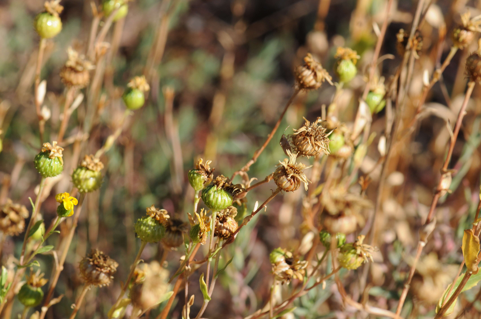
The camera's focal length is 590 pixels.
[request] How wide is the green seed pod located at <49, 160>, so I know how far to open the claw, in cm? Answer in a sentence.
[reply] Width-wise, the green seed pod located at <49, 160> comes in at 1.0 cm.
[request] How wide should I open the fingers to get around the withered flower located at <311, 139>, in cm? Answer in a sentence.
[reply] Width-wise, the withered flower located at <311, 139> comes in at 1.3 cm.
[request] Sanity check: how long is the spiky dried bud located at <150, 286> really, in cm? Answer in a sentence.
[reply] Measured end to end, the spiky dried bud located at <150, 286> is approximately 1.5 cm.
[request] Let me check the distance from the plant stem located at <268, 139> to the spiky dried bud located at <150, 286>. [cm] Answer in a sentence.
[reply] The plant stem located at <268, 139> and the spiky dried bud located at <150, 286> are 6.5 cm apart.
